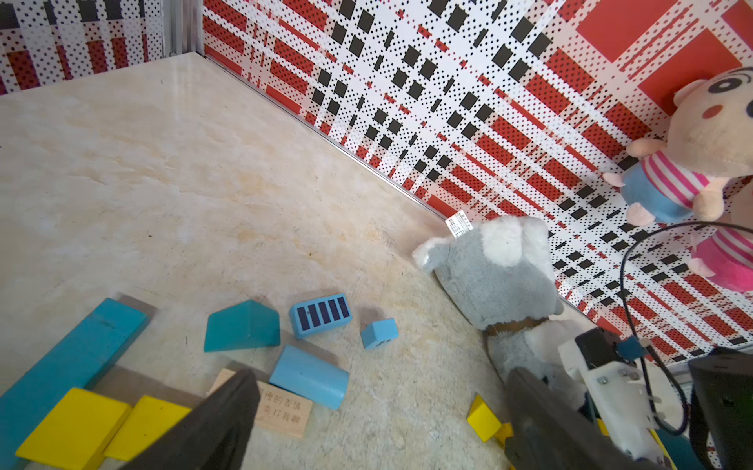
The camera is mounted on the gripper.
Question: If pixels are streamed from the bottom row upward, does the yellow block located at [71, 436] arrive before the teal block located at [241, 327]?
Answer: Yes

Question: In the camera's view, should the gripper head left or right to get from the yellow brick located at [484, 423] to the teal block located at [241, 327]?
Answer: Left

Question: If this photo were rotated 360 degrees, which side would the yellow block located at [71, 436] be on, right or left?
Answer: Left

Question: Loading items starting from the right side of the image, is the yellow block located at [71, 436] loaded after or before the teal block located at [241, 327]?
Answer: After

